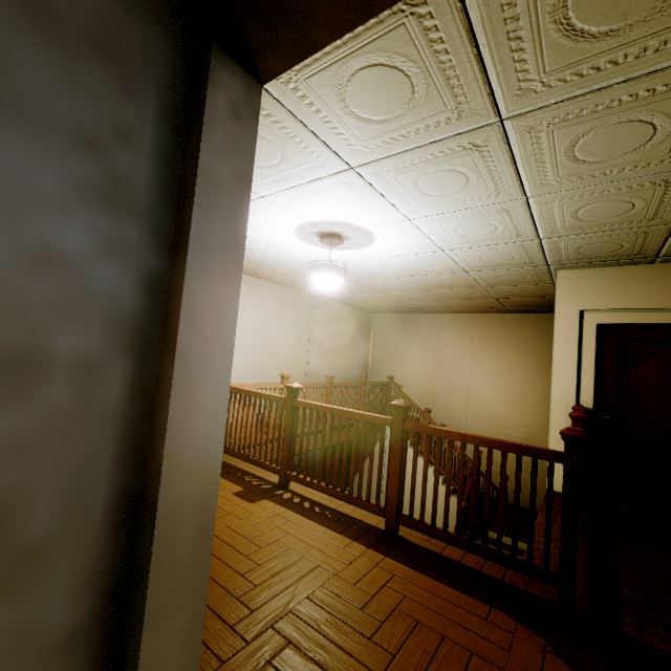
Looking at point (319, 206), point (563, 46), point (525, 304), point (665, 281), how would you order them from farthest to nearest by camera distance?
point (525, 304)
point (665, 281)
point (319, 206)
point (563, 46)

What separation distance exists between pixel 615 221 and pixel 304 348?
19.3 feet

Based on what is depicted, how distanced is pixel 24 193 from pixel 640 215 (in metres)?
3.84

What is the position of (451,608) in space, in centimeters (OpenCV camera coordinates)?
(68, 161, 197)

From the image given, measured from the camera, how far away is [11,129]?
1.85ft

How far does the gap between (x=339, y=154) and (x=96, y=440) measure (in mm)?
2251

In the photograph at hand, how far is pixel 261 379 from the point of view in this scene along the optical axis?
6.73 meters

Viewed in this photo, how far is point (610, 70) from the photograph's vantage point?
151 cm

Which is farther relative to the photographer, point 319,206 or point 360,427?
point 360,427

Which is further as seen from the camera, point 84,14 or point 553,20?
point 553,20

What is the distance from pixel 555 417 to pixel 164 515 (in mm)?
4776

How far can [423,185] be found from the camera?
8.56ft

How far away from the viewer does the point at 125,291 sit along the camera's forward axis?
712 millimetres

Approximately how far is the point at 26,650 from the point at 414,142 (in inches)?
101

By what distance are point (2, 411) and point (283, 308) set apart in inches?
262

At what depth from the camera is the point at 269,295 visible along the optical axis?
683 centimetres

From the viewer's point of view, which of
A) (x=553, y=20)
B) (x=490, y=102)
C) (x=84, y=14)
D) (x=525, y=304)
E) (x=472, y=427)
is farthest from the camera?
(x=472, y=427)

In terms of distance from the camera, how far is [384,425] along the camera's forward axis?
2.88 m

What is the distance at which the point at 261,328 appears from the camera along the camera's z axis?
6688 mm

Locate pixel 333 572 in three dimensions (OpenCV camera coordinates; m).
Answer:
(-0.01, 1.56, 2.20)

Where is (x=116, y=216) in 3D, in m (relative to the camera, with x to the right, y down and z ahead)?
(-0.45, -0.25, 0.70)

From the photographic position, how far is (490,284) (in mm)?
5445

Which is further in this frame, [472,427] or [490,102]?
[472,427]
